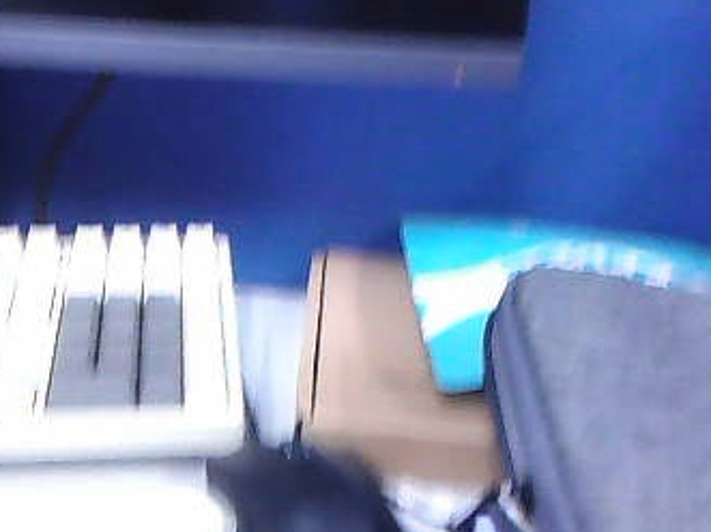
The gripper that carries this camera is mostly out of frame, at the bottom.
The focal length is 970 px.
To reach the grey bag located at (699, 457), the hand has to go right.
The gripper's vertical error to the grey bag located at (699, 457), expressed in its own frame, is 6 inches down.
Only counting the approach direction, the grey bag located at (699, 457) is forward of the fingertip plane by 6 inches.
